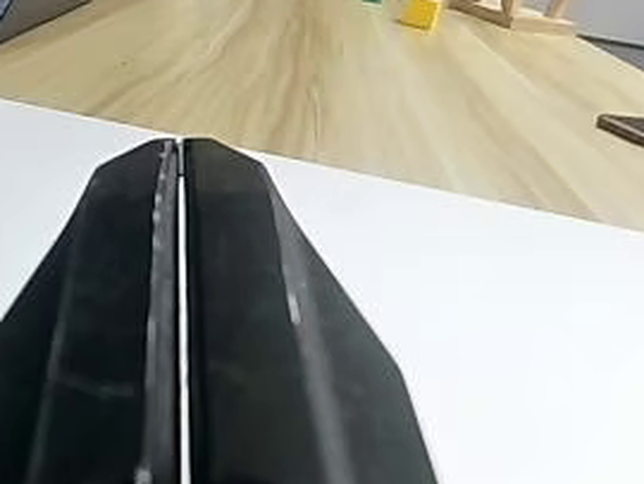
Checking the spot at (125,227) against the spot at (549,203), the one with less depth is the spot at (125,227).
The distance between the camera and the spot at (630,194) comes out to fifty-six centimetres.
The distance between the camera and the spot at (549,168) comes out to fifty-seven centimetres.
